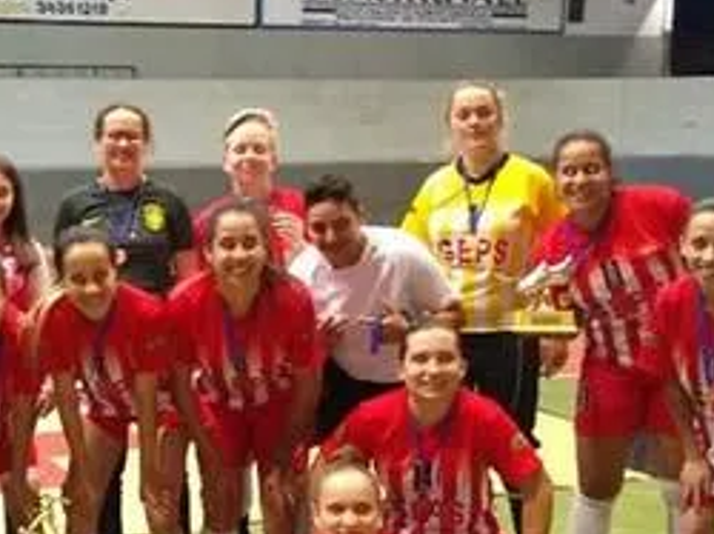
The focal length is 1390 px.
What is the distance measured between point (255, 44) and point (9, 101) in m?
4.10

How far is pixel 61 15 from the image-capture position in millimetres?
18023

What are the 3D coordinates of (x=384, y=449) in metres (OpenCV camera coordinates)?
(0.08, 0.51, 3.90)

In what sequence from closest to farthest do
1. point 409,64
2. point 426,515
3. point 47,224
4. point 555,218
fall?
point 426,515
point 555,218
point 47,224
point 409,64

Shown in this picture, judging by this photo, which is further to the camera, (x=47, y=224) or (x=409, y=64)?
(x=409, y=64)

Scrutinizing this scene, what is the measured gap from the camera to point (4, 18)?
58.0 ft

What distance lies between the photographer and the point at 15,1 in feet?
58.2

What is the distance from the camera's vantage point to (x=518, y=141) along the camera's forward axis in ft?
65.7

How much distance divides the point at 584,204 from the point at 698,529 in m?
1.04

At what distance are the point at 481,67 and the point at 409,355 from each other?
1753 centimetres

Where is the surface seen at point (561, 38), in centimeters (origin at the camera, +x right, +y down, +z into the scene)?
(299, -338, 2172)

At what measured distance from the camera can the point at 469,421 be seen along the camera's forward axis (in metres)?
3.93

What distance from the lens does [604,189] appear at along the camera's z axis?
4.37m

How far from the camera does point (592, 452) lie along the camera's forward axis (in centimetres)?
457

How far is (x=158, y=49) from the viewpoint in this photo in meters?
18.6

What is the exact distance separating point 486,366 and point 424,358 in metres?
0.82

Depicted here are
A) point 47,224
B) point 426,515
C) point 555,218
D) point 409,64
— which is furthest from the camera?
point 409,64

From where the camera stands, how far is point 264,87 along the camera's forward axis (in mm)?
18118

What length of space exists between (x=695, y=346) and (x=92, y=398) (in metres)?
1.79

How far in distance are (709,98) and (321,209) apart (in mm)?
15580

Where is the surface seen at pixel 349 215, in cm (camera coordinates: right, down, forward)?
(-3, -15, 429)

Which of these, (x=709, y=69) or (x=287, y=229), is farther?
(x=709, y=69)

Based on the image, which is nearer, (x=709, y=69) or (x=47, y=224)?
(x=47, y=224)
